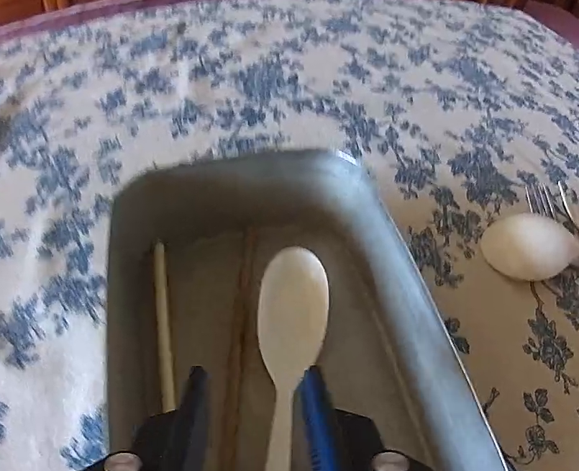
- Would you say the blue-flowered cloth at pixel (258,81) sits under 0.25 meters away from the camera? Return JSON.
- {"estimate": false}
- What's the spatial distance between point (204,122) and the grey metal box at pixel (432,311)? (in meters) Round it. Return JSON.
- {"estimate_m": 0.25}
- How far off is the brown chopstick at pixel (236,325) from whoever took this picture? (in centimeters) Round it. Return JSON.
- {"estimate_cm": 21}
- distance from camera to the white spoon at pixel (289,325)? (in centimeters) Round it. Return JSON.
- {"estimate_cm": 20}
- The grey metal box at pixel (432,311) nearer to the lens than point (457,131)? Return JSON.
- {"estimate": true}
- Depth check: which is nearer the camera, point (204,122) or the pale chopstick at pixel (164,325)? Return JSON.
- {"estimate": "pale chopstick at pixel (164,325)"}
